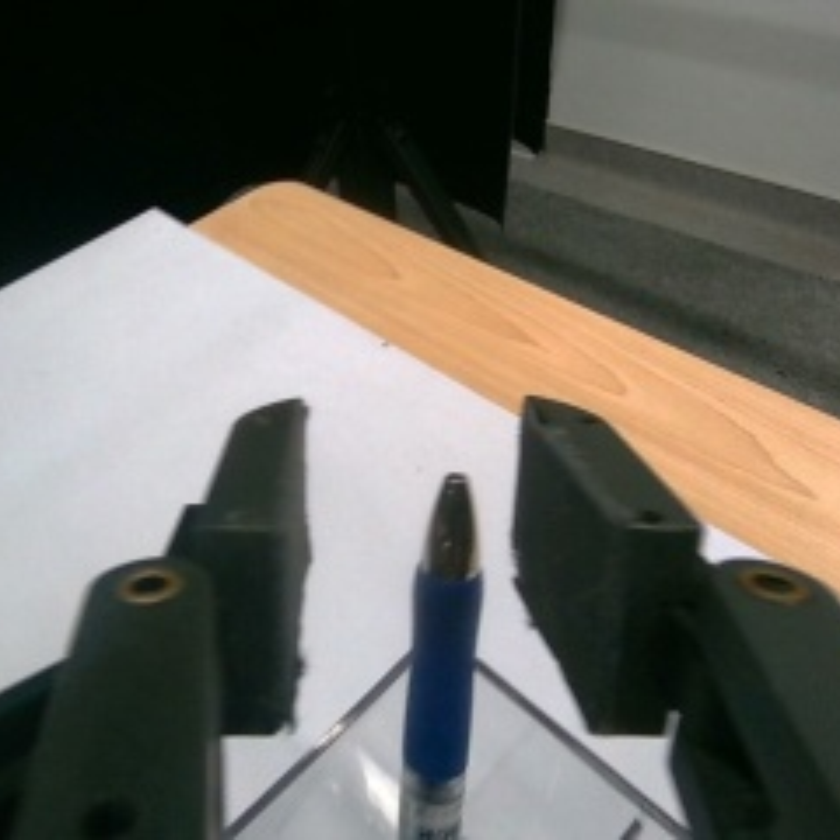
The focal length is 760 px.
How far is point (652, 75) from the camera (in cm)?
150.9
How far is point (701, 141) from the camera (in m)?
1.515
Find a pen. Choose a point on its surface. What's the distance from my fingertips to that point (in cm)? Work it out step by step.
Where the fingertips would meet: at (405, 463), depth ≈ 11.2 cm
Pen: at (446, 579), depth ≈ 12.1 cm
Ahead = object depth - fingertip depth = 12.1 - 11.2 = 0.9 cm
Right of the fingertips ≈ 0.7 cm
Down from the fingertips ≈ 1.9 cm
Total distance = √(ahead² + right² + down²) = √(0.9² + 0.7² + 1.9²) = 2.2 cm
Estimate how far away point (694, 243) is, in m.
1.462
